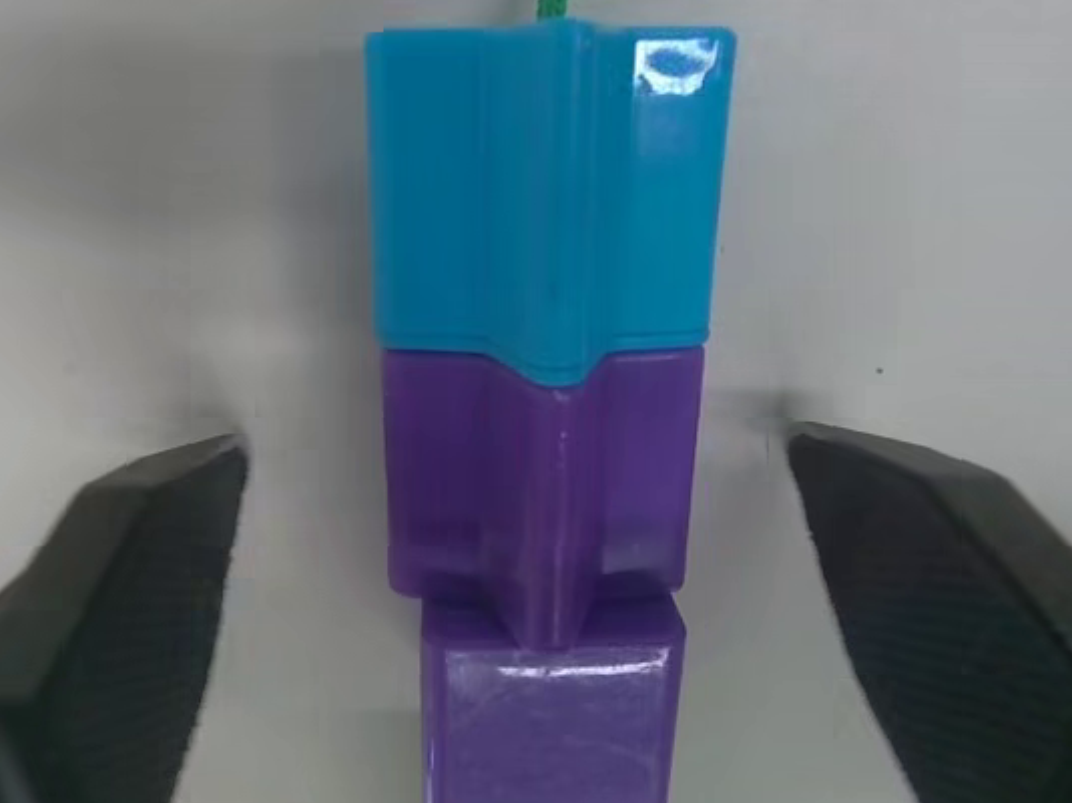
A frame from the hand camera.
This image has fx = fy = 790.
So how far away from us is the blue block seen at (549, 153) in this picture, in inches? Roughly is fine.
I'd say 3 in.
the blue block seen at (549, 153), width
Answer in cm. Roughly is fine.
Approximately 3 cm.
